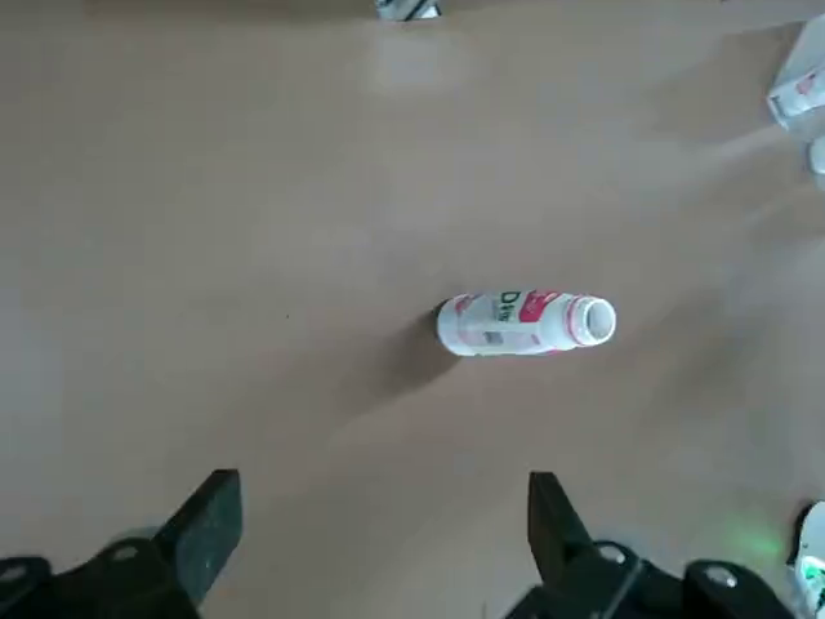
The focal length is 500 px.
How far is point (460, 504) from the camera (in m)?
0.55
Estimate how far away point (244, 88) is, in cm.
45.7
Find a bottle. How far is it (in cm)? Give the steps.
Location: (513, 321)
Edges: (525, 290), (527, 353)
Size in the image = sqrt((527 - 525)**2 + (353 - 290)**2) = 63 px
Real size ~ 5.5 cm
Depth = focal length * real size / size in the image = 500 * 5.5 / 63 = 43.7 cm
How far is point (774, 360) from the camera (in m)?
0.84
